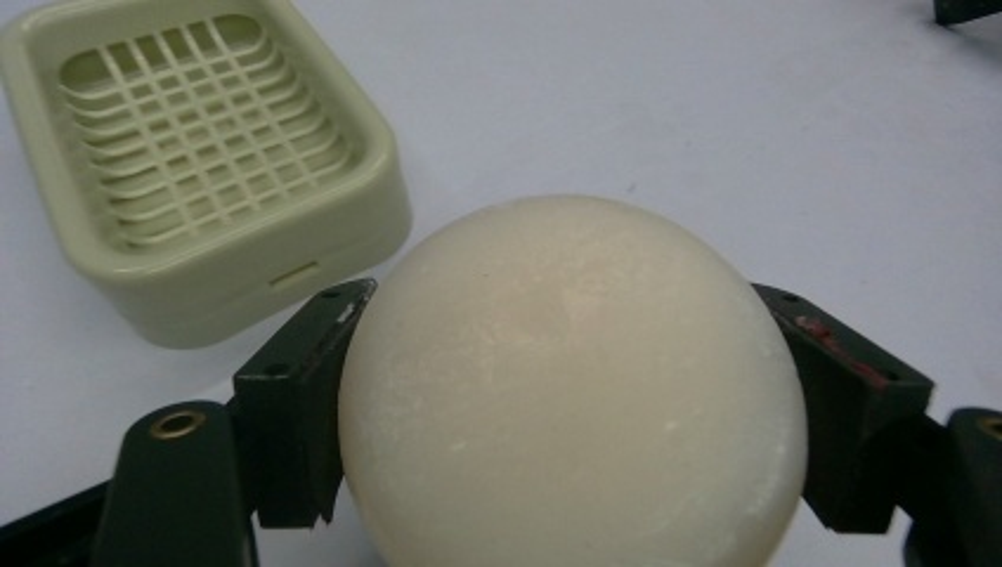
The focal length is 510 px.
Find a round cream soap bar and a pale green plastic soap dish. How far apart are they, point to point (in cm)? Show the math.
Round cream soap bar: at (573, 390), depth ≈ 6.4 cm
Pale green plastic soap dish: at (199, 166), depth ≈ 15.2 cm
Gap in the image plane ≈ 11.0 cm
Depth gap = 15.2 - 6.4 = 8.8 cm
Straight-line distance = √(gap in the image plane² + depth gap²) = √(11.0² + 8.8²) = 14.1 cm
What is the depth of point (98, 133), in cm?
15.4
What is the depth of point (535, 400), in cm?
6.4
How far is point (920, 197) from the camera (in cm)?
19.4
